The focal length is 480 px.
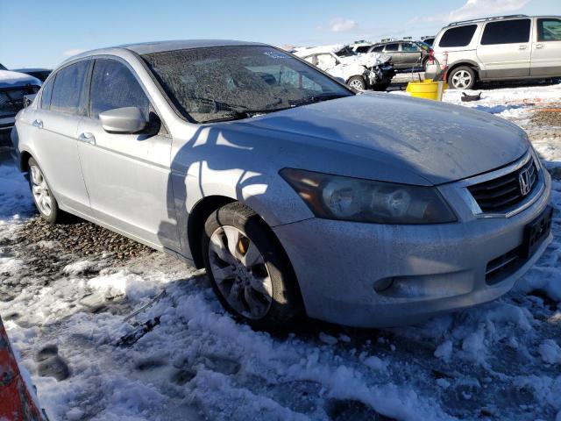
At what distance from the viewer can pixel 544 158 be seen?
5.35 meters

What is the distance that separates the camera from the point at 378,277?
2.13 metres

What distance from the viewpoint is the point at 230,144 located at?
101 inches

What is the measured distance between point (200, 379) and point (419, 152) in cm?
153

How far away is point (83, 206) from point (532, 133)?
5957mm

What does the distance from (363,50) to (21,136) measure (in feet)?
62.5

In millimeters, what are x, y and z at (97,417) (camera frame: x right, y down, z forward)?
(-820, 930, 2135)

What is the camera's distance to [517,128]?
3.04 metres

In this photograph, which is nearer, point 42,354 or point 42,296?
point 42,354

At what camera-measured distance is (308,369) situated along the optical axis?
2.31 meters

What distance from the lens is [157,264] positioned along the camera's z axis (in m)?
3.62

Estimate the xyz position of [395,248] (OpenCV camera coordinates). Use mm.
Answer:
(500, 165, 2064)

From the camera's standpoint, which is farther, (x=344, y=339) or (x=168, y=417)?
(x=344, y=339)

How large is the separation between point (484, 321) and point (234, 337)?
52.7 inches

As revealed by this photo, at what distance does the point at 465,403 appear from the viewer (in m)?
2.05

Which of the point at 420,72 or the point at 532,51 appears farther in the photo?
the point at 420,72

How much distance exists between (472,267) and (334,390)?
0.84 metres

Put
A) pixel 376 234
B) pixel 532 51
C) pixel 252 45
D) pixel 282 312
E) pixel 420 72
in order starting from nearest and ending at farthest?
pixel 376 234, pixel 282 312, pixel 252 45, pixel 532 51, pixel 420 72

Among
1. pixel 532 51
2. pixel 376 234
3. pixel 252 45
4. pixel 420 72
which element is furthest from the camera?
pixel 420 72

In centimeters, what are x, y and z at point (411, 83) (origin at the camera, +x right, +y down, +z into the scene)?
(181, -175, 656)

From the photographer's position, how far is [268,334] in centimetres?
259

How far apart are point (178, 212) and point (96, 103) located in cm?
137

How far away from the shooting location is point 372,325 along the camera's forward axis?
2.26m
